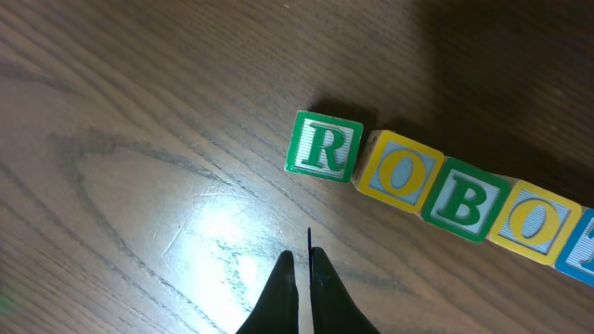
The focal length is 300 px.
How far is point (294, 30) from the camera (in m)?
0.16
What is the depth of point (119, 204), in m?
0.18
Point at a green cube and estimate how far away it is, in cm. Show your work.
Position in the image: (327, 134)
Edge pixels: (290, 139), (356, 154)
Apparent span = √((356 − 290)² + (154 − 139)²) = 68 px
Actual span ≈ 3.0 cm
Distance = focal length × actual span / apparent span = 300 × 3.0 / 68 = 13.2 cm
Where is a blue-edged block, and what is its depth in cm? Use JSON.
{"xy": [574, 263], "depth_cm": 12.7}
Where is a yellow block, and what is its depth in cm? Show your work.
Position in the image: (396, 171)
Edge pixels: (383, 202), (410, 139)
Apparent span = √((410 − 383)² + (202 − 139)²) = 69 px
Actual span ≈ 2.9 cm
Distance = focal length × actual span / apparent span = 300 × 2.9 / 69 = 12.6 cm
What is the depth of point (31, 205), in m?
0.18
